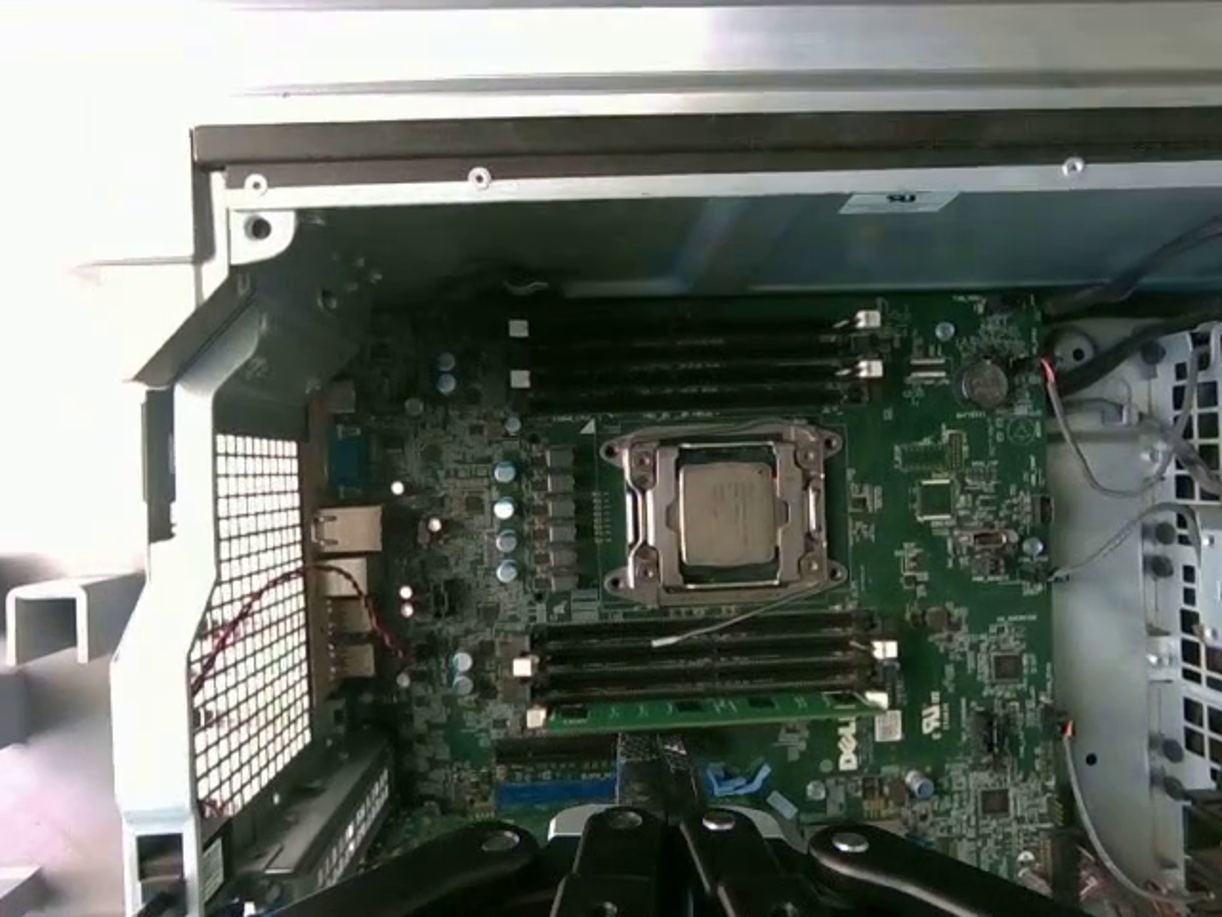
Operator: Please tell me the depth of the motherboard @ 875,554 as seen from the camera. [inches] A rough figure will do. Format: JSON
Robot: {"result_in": 13}
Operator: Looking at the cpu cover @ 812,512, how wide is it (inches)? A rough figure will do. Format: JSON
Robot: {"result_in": 3}
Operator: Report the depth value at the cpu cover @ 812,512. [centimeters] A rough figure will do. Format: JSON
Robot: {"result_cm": 32}
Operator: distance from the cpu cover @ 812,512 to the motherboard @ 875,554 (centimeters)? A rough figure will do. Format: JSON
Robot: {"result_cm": 4}
